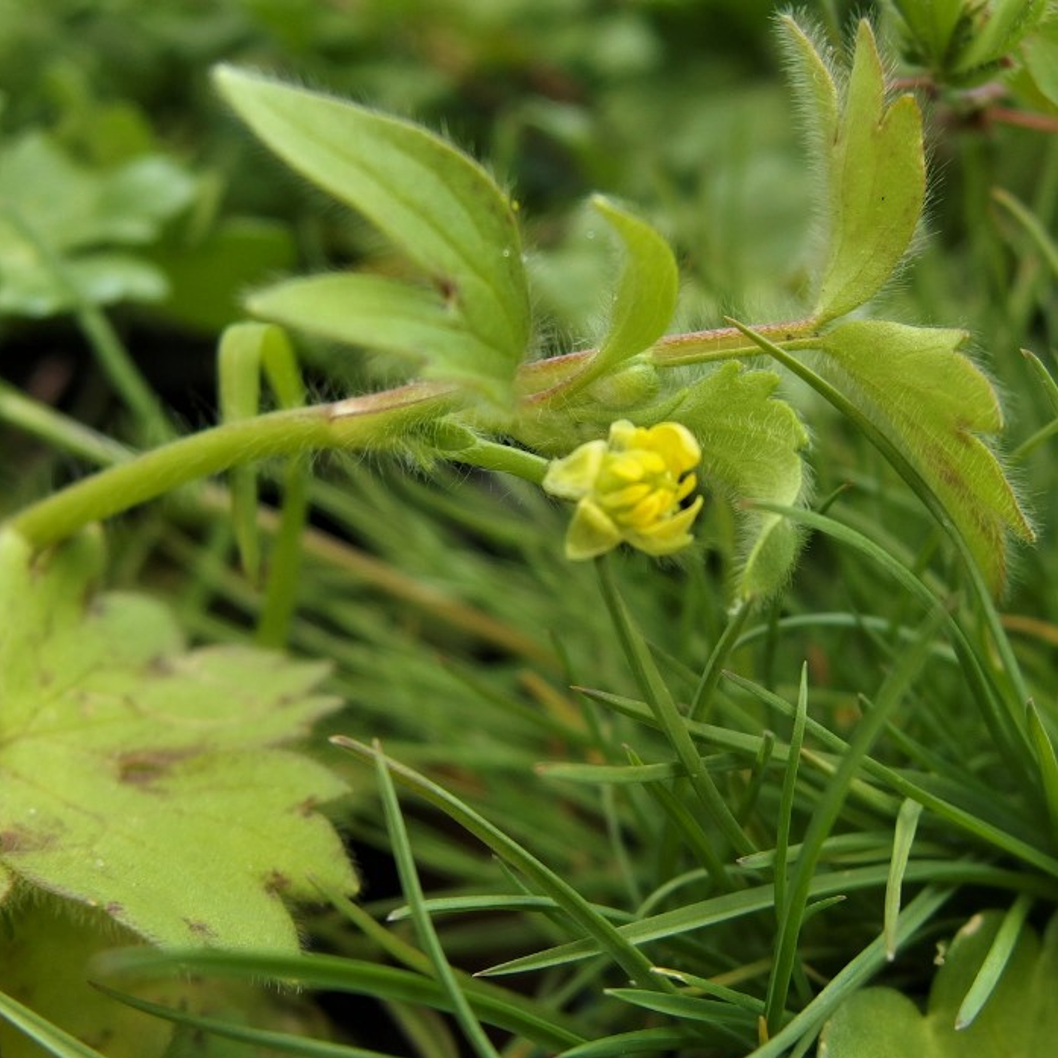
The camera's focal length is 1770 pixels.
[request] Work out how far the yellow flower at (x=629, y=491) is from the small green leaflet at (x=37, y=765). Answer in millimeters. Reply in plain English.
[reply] I get 32 mm.
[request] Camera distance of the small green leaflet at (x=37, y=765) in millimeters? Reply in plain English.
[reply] Depth: 79 mm.
